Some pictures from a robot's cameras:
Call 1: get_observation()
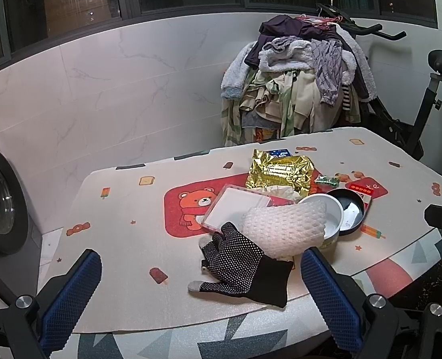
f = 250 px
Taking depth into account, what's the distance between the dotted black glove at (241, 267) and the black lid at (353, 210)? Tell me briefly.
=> I get 237 mm.
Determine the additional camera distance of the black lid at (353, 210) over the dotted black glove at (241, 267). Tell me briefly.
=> 71 mm.
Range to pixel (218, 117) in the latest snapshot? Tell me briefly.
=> Around 1417 mm.
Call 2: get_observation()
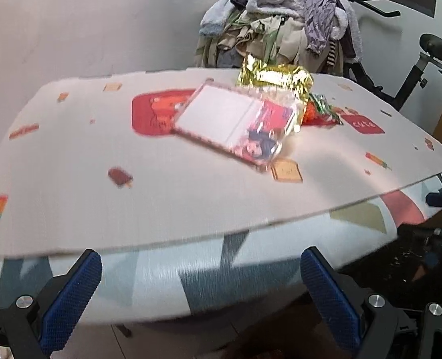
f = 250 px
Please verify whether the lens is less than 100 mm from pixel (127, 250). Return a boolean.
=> False
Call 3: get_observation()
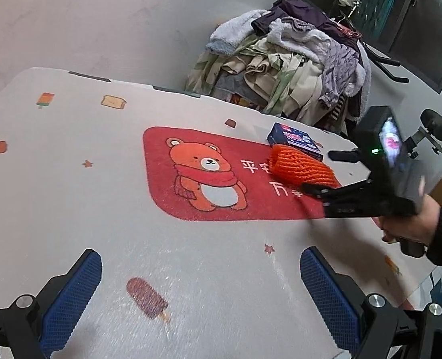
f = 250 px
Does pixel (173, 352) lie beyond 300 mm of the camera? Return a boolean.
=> False
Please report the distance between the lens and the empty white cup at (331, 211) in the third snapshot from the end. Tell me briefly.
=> The depth is 375 mm.
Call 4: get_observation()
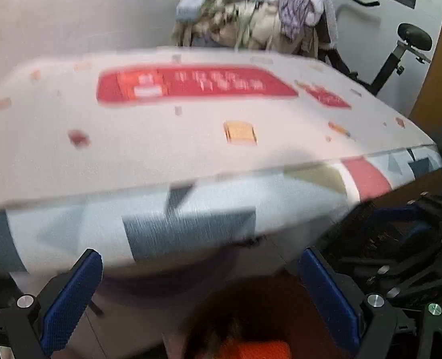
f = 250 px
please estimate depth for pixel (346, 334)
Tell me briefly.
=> Its depth is about 64 mm.
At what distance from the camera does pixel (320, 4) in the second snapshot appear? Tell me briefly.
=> Pixel (320, 4) in the second snapshot sits about 785 mm away.
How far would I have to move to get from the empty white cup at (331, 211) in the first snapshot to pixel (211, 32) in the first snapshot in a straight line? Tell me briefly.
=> Best guess: 1188 mm.
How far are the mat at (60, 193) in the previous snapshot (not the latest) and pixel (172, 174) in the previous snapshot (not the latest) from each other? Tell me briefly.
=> Just about 131 mm.
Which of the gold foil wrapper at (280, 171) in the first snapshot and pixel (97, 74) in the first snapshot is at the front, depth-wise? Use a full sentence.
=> The gold foil wrapper at (280, 171) in the first snapshot is closer to the camera.
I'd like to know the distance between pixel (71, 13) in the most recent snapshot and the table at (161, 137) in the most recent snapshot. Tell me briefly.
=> It's about 1057 mm.
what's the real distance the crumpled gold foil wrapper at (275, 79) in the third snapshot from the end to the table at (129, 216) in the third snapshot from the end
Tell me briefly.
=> Approximately 325 mm.
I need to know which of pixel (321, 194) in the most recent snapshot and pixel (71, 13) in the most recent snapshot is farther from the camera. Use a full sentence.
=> Pixel (71, 13) in the most recent snapshot is the farther one.
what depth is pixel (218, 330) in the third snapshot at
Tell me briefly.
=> It's roughly 169 mm from the lens.
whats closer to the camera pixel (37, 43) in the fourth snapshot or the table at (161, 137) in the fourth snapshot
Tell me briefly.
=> Should be the table at (161, 137) in the fourth snapshot.
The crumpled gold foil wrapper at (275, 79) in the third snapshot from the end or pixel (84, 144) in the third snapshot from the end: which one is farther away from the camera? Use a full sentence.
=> I'd go with the crumpled gold foil wrapper at (275, 79) in the third snapshot from the end.
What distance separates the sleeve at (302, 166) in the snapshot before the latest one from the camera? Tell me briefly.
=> 365 mm.
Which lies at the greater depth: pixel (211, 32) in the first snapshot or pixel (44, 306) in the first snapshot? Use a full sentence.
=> Pixel (211, 32) in the first snapshot is the more distant one.
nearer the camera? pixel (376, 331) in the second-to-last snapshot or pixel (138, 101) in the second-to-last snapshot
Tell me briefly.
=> Pixel (376, 331) in the second-to-last snapshot is in front.
